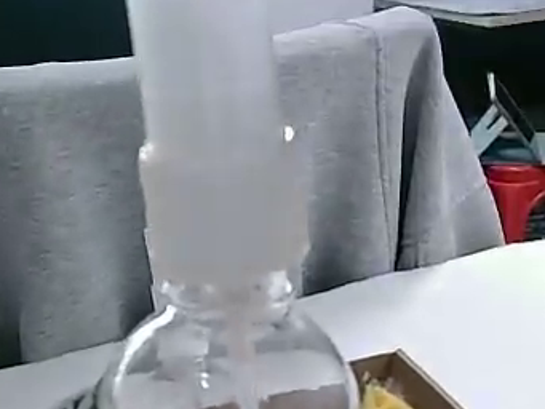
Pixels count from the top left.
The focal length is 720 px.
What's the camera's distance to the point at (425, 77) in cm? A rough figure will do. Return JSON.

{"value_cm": 60}

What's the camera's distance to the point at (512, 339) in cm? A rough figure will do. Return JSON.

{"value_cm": 52}

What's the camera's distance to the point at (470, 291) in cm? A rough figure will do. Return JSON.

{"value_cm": 59}

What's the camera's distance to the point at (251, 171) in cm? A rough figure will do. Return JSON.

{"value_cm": 10}

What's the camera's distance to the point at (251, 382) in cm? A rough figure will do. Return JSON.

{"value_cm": 10}

